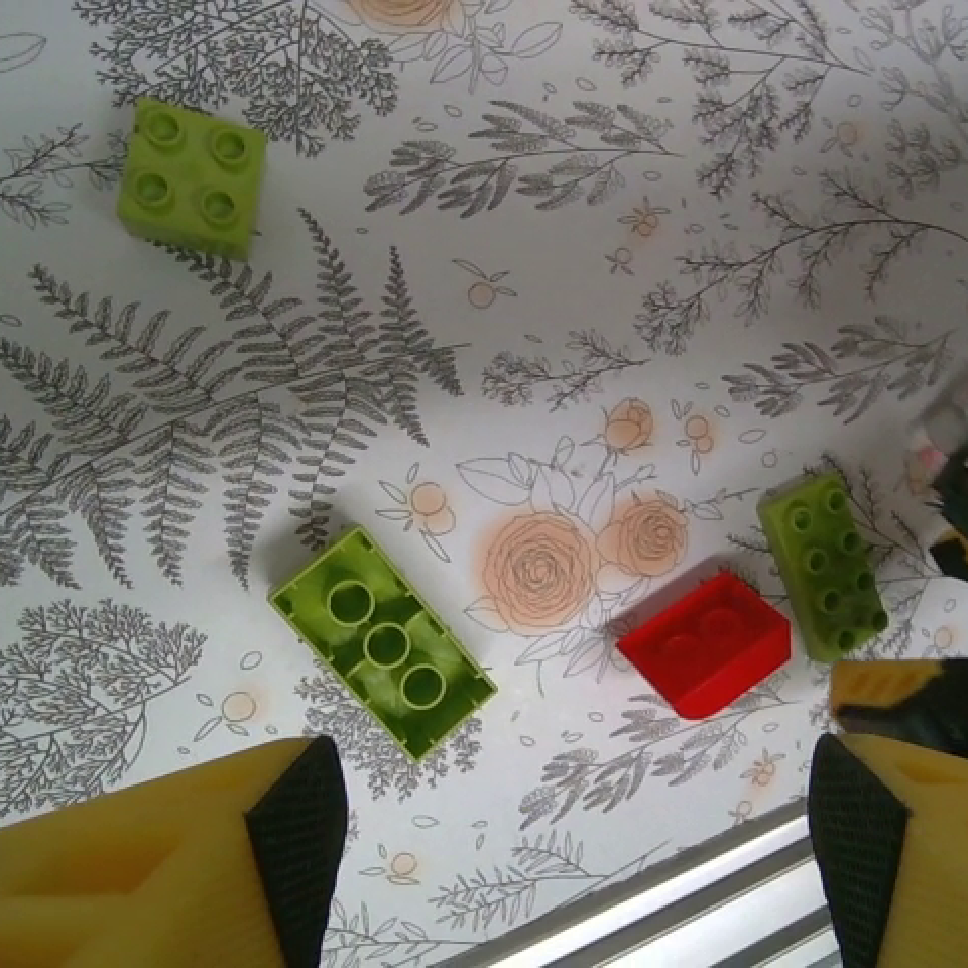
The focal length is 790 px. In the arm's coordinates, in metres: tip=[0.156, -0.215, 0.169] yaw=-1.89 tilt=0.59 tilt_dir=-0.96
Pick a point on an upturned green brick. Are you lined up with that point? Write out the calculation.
Upturned green brick: pixel (382, 642)
Going straight down, the gripper lands at: (393, 612)
Gap right in the image: about -0.004 m
Gap up in the image: about -0.009 m
Image right, in the arm's axes = (cos(yaw), sin(yaw)) = (cos(-1.89), sin(-1.89)) = (-0.314, -0.949)
Image up, in the arm's axes = (-sin(yaw), cos(yaw)) = (0.949, -0.314)
Move = gap right * image right + gap up * image up = -0.004 * (-0.314, -0.949) + (-0.009) * (0.949, -0.314) = (-0.007, 0.007) m
New position = tip + move = (0.156, -0.215) + (-0.007, 0.007) = (0.149, -0.208) m
Distance to move = sqrt((-0.007)^2 + 0.007^2) = 0.010 m
Lined up (within 0.02 m)? 0.010 < 0.02, so yes
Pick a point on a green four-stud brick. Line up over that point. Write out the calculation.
Green four-stud brick: pixel (194, 180)
Going straight down, the gripper lands at: (393, 612)
Gap right in the image: about -0.050 m
Gap up in the image: about 0.117 m
Image right, in the arm's axes = (cos(yaw), sin(yaw)) = (cos(-1.89), sin(-1.89)) = (-0.314, -0.949)
Image up, in the arm's axes = (-sin(yaw), cos(yaw)) = (0.949, -0.314)
Move = gap right * image right + gap up * image up = -0.050 * (-0.314, -0.949) + 0.117 * (0.949, -0.314) = (0.127, 0.011) m
New position = tip + move = (0.156, -0.215) + (0.127, 0.011) = (0.283, -0.204) m
Distance to move = sqrt(0.127^2 + 0.011^2) = 0.127 m
Lined up before the move (within 0.02 m)? 0.127 >= 0.02, so no
